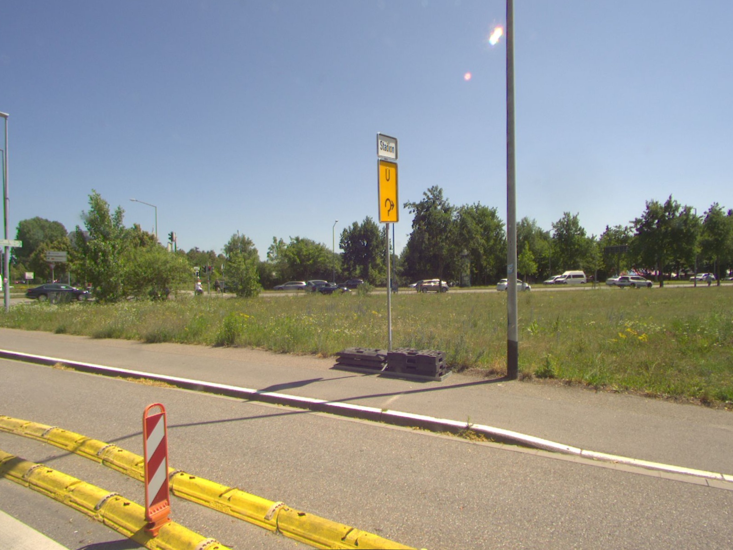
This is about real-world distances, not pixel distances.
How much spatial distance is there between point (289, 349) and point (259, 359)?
0.77m

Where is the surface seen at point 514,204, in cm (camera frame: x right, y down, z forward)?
(209, -96, 641)

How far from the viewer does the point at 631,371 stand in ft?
21.9

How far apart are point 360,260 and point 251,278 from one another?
37.4 m

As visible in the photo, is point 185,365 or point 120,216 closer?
point 185,365

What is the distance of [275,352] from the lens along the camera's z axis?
8874 millimetres

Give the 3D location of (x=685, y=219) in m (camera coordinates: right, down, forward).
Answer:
(36.59, -6.07, 52.15)

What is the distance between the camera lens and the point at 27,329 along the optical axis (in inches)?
539

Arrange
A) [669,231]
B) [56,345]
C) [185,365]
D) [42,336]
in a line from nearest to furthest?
[185,365]
[56,345]
[42,336]
[669,231]

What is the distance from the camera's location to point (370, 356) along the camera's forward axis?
702cm

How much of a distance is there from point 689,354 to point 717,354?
2.65 feet

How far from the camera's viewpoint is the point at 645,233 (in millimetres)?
54741

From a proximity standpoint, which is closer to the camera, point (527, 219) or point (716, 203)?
point (716, 203)

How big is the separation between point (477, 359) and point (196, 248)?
5771cm

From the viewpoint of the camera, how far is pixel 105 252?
24.4 metres

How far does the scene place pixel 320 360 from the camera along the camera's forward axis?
795 cm

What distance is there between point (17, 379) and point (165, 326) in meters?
3.72

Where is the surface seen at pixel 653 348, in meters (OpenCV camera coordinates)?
(5.40, 1.33, 8.52)

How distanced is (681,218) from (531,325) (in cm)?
5322

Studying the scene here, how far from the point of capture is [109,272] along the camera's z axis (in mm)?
24393

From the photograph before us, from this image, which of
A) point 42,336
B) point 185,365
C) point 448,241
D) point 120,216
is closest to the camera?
point 185,365

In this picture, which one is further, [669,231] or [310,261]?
[310,261]

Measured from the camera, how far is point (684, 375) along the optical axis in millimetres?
6230
